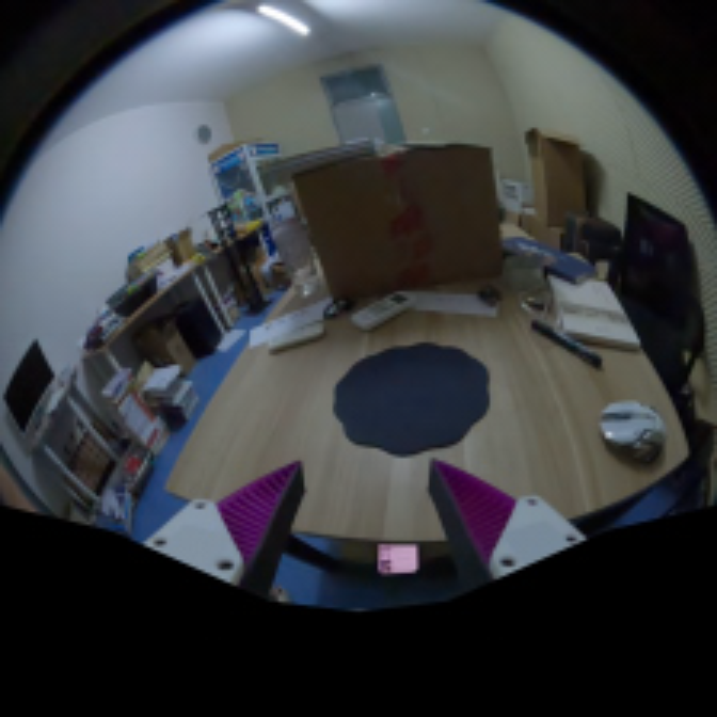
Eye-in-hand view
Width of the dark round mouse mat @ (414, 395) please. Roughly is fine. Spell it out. Twenty-one centimetres
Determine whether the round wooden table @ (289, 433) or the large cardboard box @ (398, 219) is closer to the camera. The round wooden table
